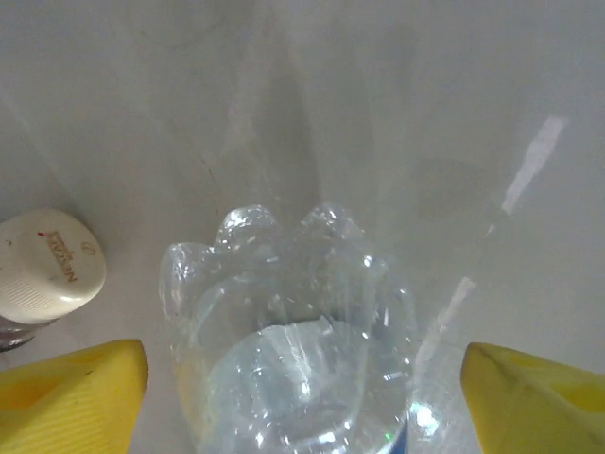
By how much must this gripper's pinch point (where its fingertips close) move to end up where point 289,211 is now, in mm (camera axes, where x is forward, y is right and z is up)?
(19, -5, 38)

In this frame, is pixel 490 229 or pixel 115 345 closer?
pixel 115 345

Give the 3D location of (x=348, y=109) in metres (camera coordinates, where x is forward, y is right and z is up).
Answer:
(0.100, 0.013, 0.032)

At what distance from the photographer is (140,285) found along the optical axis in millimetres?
130

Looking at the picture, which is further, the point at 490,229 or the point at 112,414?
the point at 490,229

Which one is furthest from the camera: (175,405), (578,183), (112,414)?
(175,405)

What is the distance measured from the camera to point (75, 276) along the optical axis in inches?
4.22

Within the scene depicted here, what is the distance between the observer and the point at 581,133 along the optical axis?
96 millimetres

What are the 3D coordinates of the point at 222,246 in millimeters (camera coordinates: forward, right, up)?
(119, -25, -6)

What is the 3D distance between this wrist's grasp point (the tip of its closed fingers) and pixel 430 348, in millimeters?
54

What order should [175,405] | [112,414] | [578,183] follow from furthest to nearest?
[175,405], [578,183], [112,414]

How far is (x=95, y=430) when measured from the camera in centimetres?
7.3

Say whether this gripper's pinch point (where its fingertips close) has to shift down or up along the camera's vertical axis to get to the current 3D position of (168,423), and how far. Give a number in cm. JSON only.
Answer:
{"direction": "down", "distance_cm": 4.9}

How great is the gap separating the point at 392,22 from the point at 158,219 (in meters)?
0.089

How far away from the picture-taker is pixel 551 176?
10.1 cm

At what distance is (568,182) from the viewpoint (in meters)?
0.101

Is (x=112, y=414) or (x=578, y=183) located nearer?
(x=112, y=414)

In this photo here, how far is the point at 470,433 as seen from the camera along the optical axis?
0.138 m

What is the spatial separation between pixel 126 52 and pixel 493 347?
4.79 inches

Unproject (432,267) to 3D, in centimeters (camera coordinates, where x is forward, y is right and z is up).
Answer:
(11.5, 4.1, -1.2)

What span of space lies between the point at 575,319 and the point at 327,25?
11.5cm

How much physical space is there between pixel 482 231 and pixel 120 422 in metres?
0.106

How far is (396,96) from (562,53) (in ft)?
0.132

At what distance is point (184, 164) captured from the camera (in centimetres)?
11.1

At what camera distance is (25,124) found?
0.113 m

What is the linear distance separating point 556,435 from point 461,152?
0.222 feet

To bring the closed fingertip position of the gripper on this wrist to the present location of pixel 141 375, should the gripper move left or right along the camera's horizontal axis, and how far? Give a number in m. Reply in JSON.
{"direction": "left", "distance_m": 0.041}
